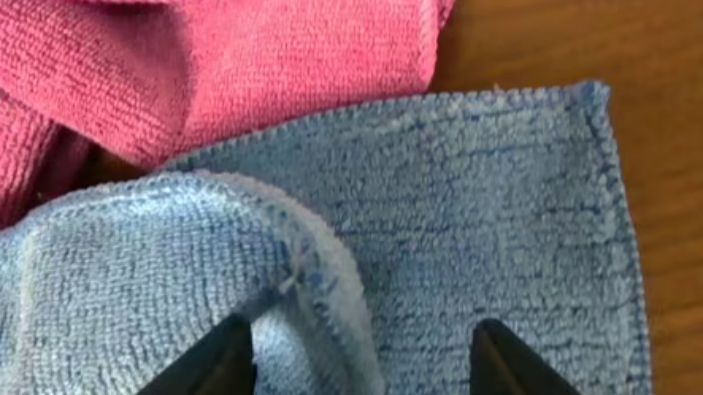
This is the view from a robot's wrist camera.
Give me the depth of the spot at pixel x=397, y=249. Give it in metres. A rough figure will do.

0.12 metres

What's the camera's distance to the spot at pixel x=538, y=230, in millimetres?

112 millimetres

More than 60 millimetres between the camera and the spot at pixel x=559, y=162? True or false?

True

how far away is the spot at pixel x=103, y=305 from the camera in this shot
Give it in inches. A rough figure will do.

4 inches

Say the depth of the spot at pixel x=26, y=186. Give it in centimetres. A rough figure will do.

14 centimetres

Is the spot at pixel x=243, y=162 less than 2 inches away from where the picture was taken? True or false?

False

